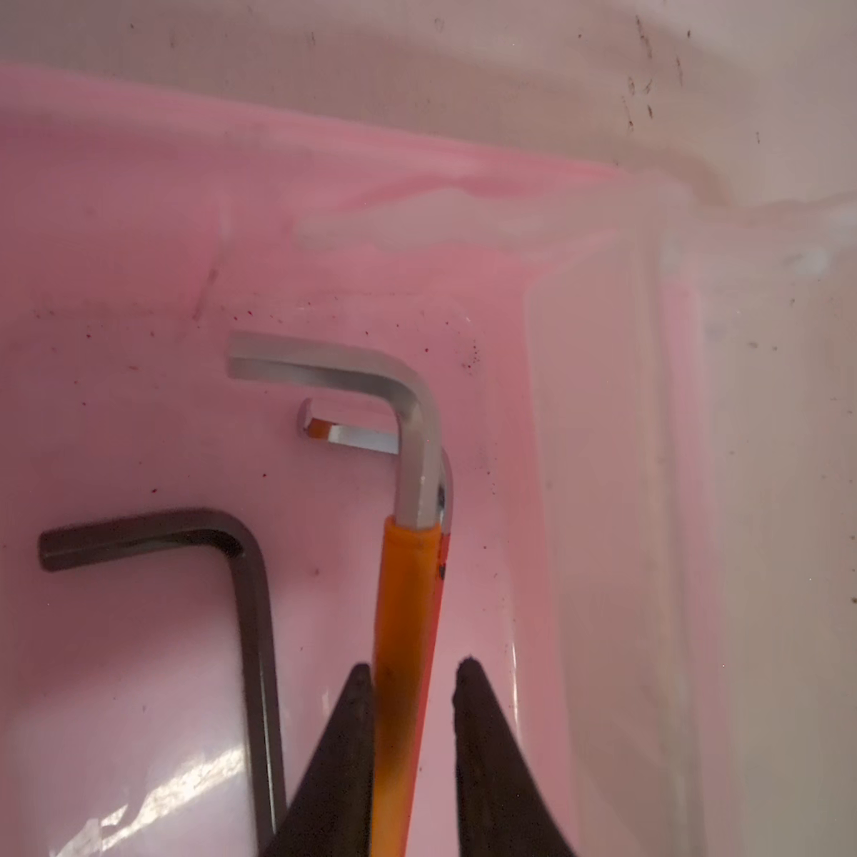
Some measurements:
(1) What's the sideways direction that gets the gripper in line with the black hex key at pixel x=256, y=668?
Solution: left
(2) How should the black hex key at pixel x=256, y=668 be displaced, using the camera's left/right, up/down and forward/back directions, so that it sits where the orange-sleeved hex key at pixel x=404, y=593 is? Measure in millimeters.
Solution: right by 38, up by 29, back by 33
